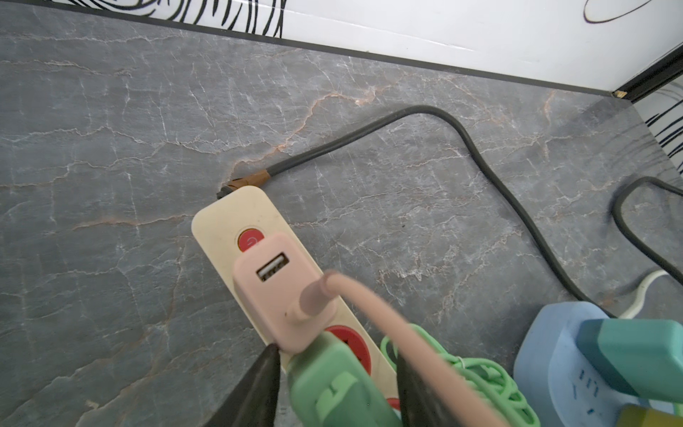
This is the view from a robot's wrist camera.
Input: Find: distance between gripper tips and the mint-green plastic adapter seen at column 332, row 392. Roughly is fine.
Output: roughly 15 mm
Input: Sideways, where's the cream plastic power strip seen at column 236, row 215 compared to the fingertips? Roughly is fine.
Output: 58 mm left.
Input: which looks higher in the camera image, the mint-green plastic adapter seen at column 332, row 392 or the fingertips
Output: In the camera image, the fingertips appear higher than the mint-green plastic adapter seen at column 332, row 392.
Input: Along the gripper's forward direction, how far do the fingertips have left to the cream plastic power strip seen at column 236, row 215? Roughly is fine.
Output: Close to 59 mm.
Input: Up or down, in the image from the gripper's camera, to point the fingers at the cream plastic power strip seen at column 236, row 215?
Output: The gripper should go up.
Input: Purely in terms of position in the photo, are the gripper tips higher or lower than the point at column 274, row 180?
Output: In the photo, the gripper tips appear lower than the point at column 274, row 180.
